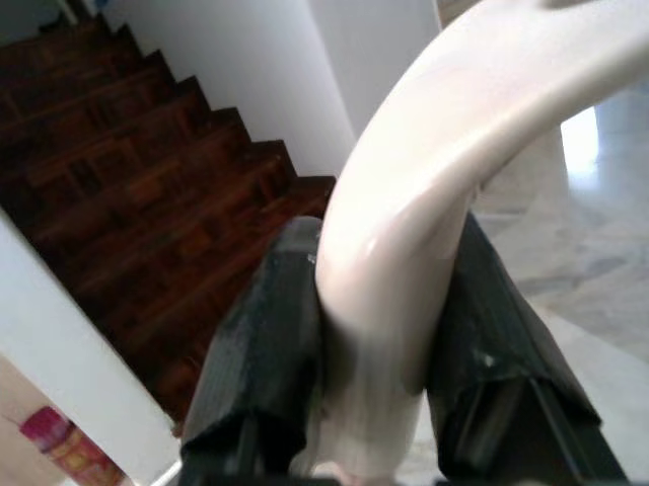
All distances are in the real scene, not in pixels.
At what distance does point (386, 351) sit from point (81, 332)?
3.019 feet

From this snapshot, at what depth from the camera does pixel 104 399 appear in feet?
2.746

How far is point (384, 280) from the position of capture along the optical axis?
57mm

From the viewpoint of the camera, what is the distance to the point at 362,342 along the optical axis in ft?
0.211

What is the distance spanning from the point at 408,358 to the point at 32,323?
3.072 ft

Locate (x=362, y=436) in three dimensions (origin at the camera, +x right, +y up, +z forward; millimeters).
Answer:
(7, -40, 82)

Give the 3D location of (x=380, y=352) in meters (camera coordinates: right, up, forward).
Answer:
(0.009, -0.019, 0.065)

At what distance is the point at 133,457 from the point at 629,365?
3.415 ft

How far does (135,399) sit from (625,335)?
3.453ft

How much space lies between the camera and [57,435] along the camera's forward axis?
1018 millimetres

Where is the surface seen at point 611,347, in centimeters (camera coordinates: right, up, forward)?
(60.6, -23.8, 86.8)

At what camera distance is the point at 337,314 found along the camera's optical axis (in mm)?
63

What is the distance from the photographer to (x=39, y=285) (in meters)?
0.790

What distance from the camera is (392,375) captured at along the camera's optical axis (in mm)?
68

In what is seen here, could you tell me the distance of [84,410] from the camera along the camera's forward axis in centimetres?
82.2

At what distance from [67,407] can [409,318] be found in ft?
3.192

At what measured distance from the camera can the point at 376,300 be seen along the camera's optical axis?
59 mm
